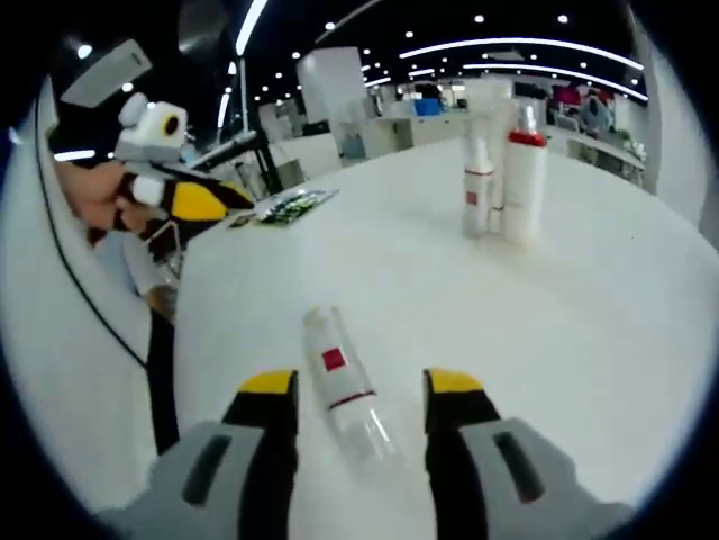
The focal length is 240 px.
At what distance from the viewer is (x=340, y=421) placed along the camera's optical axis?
125 mm

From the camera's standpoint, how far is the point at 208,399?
0.14 m

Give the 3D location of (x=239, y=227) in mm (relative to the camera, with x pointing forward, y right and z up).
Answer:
(436, -251, 82)

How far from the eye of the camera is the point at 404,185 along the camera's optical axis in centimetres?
43.5

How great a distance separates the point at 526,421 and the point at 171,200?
11.88 inches

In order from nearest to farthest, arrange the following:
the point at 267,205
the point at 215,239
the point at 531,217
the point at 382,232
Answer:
the point at 531,217 < the point at 382,232 < the point at 215,239 < the point at 267,205

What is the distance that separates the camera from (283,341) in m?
0.19

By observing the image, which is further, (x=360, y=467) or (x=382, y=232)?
(x=382, y=232)

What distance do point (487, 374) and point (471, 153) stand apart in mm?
205

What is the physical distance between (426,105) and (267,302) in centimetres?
310.9

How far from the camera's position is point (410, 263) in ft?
0.79

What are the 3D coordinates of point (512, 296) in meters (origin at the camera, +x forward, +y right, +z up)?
(0.177, 0.135, -0.026)

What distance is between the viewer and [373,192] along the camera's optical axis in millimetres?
428

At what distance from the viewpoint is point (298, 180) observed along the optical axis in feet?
6.30

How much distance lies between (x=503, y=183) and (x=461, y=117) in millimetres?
2645

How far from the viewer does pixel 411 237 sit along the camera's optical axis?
280 mm

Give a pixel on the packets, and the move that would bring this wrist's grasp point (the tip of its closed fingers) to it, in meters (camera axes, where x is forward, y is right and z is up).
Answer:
(287, 203), offset (0.351, -0.172, 0.195)

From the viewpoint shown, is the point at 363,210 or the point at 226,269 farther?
the point at 363,210

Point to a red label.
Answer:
(334, 359)
